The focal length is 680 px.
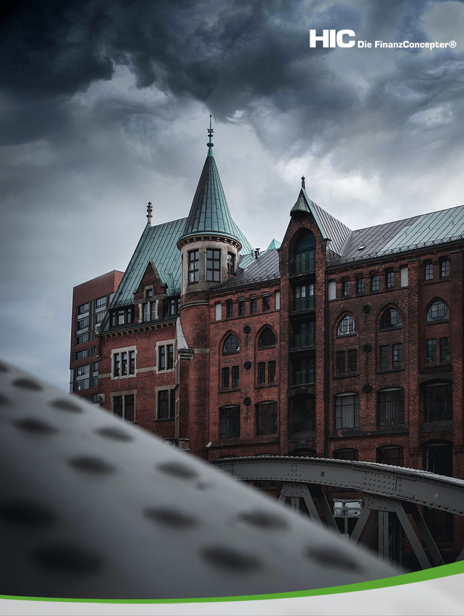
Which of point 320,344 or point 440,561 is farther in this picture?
point 320,344

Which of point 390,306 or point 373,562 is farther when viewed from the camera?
point 390,306

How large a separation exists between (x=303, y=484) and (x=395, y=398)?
17184 millimetres

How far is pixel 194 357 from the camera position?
42719 millimetres

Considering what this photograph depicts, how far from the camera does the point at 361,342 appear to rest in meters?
36.7

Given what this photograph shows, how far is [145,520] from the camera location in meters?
1.17

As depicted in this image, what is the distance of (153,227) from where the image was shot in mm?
57312

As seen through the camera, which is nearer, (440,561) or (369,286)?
(440,561)

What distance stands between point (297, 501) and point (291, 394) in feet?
59.9

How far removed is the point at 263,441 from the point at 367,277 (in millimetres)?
11057

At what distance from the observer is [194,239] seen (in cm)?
4484

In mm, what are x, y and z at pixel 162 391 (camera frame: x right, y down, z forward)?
(-4660, 5595, 45344)

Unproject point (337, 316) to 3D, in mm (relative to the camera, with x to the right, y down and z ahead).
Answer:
(5933, 456, 37938)

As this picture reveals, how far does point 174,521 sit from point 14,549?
0.27m

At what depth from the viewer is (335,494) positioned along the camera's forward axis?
3534cm

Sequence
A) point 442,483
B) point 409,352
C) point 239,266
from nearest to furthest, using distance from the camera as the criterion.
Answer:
point 442,483 < point 409,352 < point 239,266

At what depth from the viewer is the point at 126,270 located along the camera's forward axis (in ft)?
181

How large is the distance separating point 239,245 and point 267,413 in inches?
491

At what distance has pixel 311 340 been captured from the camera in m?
39.0

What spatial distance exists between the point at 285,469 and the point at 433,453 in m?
16.3

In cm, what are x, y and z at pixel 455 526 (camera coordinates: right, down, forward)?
(1035, 1009, 3133)

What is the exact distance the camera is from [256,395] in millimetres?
40031

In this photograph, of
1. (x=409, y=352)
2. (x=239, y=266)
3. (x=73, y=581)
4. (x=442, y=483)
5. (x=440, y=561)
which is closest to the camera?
(x=73, y=581)
